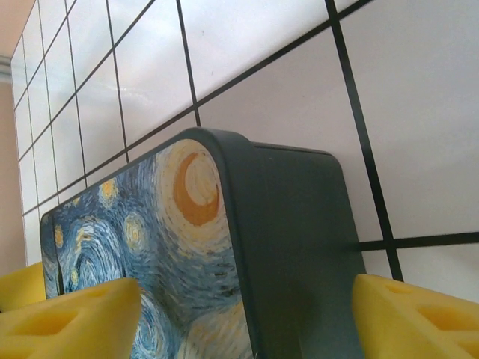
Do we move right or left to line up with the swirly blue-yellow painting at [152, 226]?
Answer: Left, I think.
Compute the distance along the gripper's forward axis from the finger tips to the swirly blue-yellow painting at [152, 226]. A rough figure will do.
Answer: That'd be 0.01 m.
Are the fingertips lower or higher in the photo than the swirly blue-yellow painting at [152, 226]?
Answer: The fingertips are lower in the photo.
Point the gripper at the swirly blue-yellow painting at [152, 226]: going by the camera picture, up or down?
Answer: Up, as the camera sees it.
